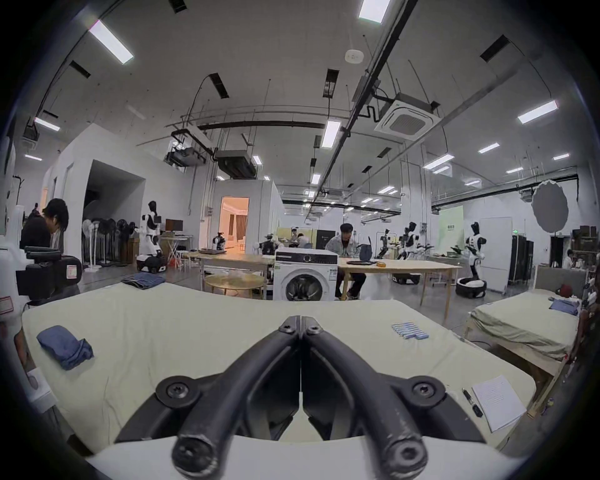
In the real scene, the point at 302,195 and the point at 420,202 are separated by 6.00 m, point to point.
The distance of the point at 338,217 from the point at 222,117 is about 7.19 m.
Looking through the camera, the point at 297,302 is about 1.11 m away.
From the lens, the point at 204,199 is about 5.84 m away.
